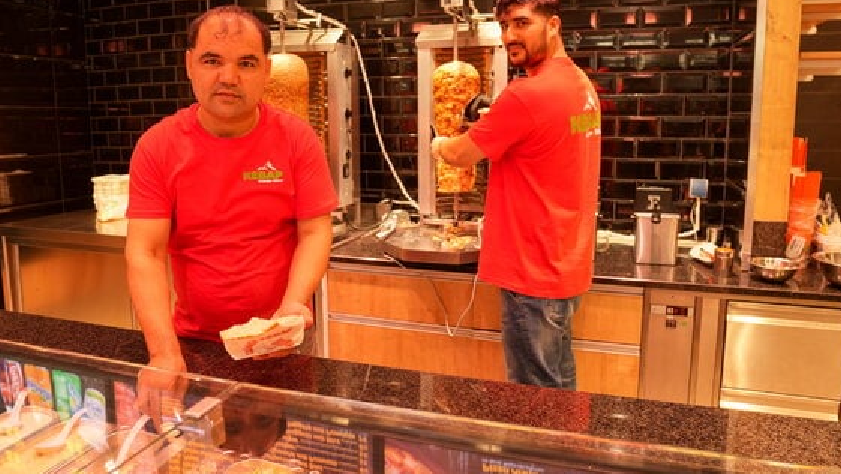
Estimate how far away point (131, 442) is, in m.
0.921
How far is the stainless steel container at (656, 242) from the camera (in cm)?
262.3
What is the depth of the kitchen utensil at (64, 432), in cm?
95.4
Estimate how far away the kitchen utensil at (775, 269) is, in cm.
238.5
